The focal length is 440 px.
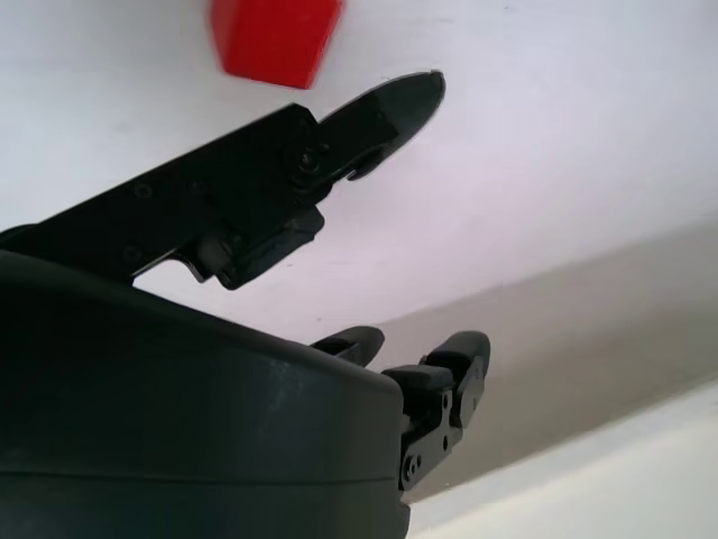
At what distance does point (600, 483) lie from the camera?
84.1 centimetres

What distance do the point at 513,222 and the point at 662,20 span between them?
254 millimetres

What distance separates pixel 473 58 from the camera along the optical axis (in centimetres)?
30.7

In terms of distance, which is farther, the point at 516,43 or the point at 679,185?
the point at 679,185

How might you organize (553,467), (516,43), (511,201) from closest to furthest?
(516,43) → (511,201) → (553,467)

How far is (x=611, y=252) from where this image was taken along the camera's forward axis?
2.468 feet

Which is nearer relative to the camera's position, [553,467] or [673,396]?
[553,467]

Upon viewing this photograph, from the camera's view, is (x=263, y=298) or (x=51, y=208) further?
(x=263, y=298)

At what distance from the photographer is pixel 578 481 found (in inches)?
33.05

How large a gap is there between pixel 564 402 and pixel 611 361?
0.521ft

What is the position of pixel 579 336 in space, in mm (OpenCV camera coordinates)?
(496, 152, 1031)

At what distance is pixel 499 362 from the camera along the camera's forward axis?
0.999m

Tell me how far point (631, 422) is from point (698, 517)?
0.299 m

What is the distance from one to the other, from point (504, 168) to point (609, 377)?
776mm

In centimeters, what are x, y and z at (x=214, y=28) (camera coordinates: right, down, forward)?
(-7.3, -11.5, 20.8)

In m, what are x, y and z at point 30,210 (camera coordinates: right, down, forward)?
(-0.235, -0.042, 0.305)

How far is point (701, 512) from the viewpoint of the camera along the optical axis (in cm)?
83.6

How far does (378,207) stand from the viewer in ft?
1.401

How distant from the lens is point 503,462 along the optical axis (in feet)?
2.996

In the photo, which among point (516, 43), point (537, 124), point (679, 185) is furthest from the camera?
point (679, 185)

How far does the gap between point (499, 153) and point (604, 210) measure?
0.271 m

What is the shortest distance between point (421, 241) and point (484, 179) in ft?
0.352

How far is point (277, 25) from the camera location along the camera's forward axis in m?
0.196
